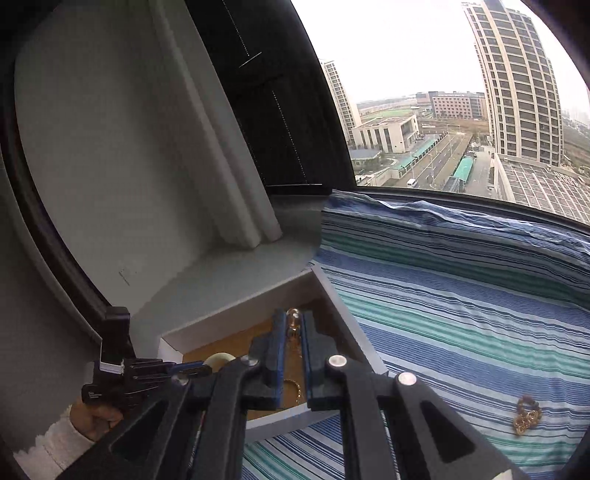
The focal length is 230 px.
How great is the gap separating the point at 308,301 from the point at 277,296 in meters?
0.082

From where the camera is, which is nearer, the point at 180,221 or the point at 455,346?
the point at 455,346

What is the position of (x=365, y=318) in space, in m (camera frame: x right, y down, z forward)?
(0.163, 0.144, 0.472)

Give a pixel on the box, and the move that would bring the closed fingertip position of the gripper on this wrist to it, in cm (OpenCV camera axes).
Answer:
[236,318], offset (-13.9, 12.2, 40.5)

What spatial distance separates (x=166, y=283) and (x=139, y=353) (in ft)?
1.378

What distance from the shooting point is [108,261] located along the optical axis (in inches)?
28.43

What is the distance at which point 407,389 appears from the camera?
0.057 m

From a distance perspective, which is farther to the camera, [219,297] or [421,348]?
[219,297]

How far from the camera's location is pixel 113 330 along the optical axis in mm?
148

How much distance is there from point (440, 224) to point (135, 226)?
42.45 inches

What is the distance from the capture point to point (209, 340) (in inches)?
21.17

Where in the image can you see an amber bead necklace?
[293, 319]

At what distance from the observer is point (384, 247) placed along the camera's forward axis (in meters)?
0.611

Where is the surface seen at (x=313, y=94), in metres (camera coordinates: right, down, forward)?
(0.071, -0.534, 0.627)

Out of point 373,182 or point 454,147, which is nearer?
point 454,147

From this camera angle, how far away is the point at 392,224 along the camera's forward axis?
22.52 inches

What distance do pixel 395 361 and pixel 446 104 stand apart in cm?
65.5

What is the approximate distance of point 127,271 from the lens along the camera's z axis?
0.797m

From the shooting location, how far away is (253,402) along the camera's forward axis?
0.064 m
